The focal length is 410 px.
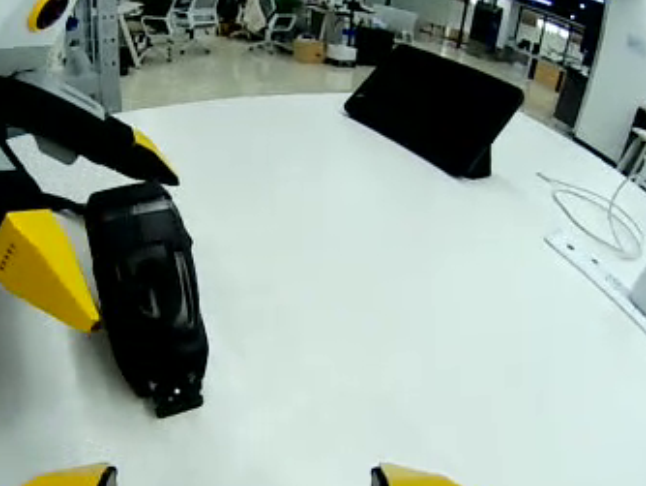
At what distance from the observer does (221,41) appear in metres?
4.78

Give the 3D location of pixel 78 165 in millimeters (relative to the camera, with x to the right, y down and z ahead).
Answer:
(-246, -86, 363)

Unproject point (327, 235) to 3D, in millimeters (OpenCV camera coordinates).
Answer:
(4, -6, 324)

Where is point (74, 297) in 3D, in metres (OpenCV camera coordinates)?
(-0.086, 0.018, 0.123)

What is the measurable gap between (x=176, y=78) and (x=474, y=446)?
3.90 meters

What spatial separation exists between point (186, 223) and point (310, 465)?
0.21 m

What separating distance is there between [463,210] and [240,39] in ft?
17.42

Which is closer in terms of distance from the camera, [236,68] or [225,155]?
[225,155]

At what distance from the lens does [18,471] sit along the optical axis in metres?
0.13

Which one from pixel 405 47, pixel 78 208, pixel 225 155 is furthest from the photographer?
pixel 405 47

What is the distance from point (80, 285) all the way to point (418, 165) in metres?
0.42

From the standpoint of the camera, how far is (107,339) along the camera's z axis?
202mm

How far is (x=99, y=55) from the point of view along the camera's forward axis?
0.81 m

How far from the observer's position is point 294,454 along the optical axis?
172 mm

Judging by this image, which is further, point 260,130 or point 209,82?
point 209,82

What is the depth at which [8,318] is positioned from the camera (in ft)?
0.64

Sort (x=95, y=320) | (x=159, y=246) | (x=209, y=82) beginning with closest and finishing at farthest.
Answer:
(x=95, y=320) → (x=159, y=246) → (x=209, y=82)

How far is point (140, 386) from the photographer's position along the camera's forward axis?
0.17 metres

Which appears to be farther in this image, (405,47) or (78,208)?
(405,47)

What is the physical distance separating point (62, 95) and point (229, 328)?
169 millimetres

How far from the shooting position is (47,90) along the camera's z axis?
7.12 inches

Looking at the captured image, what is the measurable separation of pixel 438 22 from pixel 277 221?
6.57 m

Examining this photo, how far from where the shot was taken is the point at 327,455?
0.17 metres
